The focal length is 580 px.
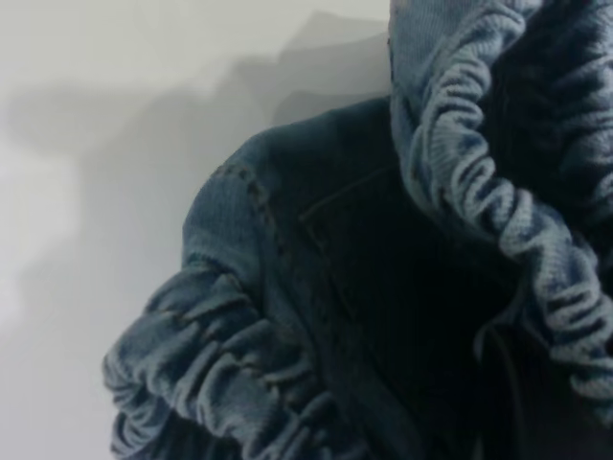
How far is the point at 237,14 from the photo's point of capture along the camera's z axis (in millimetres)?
278

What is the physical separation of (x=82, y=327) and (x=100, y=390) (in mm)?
30

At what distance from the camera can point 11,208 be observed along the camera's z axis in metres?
0.251

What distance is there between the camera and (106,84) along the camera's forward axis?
0.261 metres

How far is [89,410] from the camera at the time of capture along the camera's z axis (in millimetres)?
266

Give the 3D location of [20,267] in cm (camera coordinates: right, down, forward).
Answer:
(-12.5, 1.3, 25.4)

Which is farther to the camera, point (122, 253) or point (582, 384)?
point (122, 253)

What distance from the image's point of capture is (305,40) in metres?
0.289

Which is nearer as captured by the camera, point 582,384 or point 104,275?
point 582,384

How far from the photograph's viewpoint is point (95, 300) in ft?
0.866

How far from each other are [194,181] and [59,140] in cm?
6.0

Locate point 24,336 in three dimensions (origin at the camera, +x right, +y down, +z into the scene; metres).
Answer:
(-0.124, 0.043, 0.255)

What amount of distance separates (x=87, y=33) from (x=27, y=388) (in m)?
0.157

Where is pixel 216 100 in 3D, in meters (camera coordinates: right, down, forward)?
(-0.045, -0.065, 0.277)

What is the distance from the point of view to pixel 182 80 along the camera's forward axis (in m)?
0.271

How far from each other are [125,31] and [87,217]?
84 mm

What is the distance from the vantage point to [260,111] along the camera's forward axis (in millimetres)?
284

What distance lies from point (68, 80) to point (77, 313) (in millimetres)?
102

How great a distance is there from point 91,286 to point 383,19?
0.194 meters

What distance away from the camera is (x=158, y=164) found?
0.884 ft
